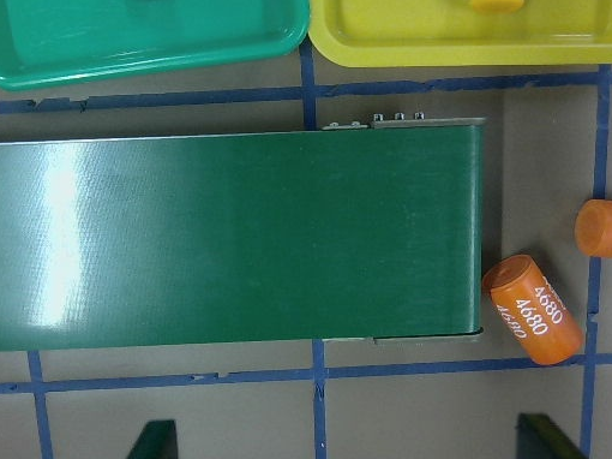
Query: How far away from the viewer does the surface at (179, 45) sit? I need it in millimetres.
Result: 428 millimetres
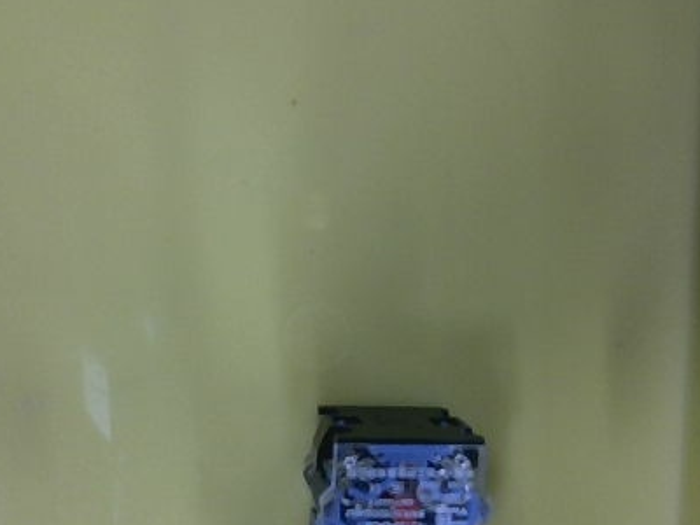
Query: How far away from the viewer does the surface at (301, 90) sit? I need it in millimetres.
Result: 184 millimetres
